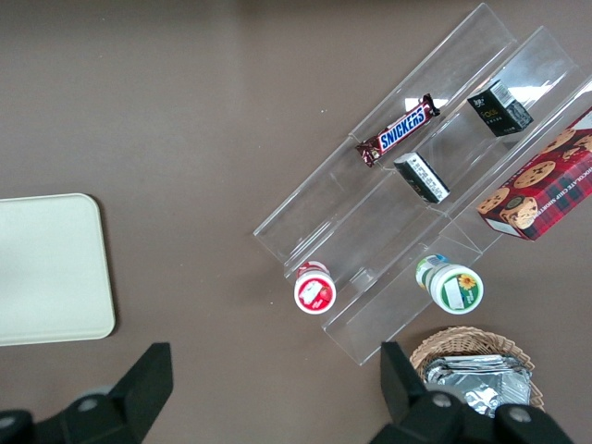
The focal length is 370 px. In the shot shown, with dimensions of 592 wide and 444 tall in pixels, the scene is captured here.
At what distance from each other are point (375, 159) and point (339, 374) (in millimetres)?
382

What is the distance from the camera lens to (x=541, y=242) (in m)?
0.620

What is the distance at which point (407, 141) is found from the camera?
0.585m

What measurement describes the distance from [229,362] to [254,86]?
1.560 ft

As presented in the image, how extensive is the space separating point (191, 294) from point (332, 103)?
0.404 metres

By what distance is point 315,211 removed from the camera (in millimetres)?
620

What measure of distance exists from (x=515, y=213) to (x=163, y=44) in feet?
1.847

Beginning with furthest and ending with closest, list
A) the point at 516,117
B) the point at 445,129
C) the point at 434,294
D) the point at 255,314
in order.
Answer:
the point at 255,314 > the point at 445,129 > the point at 516,117 > the point at 434,294

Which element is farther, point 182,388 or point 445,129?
point 182,388

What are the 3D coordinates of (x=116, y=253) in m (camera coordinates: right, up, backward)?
(-0.320, -0.060, -0.635)

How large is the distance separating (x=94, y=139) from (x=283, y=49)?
345 millimetres

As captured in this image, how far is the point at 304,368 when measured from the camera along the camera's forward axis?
0.650 metres

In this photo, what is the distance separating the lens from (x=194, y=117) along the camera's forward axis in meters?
0.605

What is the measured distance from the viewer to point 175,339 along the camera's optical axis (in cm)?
64.7

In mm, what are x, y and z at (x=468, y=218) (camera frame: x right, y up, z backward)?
(245, 1, -540)

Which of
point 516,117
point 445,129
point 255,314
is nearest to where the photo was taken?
point 516,117

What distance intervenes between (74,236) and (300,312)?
407mm

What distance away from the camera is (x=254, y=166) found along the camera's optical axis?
0.615 metres

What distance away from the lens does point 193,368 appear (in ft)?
2.145

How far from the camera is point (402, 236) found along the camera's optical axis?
0.615m

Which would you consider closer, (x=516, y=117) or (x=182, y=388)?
(x=516, y=117)

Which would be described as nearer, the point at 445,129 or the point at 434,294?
the point at 434,294

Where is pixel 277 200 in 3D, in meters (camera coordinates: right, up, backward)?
(-0.040, 0.032, -0.620)
